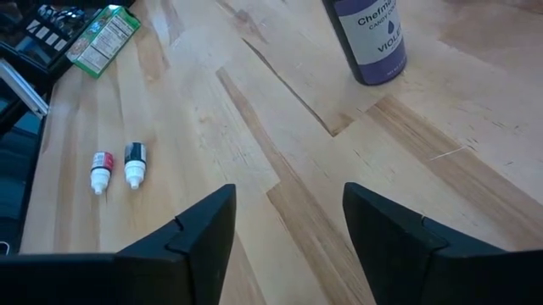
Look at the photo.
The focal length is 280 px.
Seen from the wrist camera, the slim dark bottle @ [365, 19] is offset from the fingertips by 1.5 in right.
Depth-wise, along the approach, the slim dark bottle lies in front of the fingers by 2.2 in.
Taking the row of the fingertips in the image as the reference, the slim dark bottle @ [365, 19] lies above it.
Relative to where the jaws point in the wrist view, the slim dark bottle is 2.7 in up.
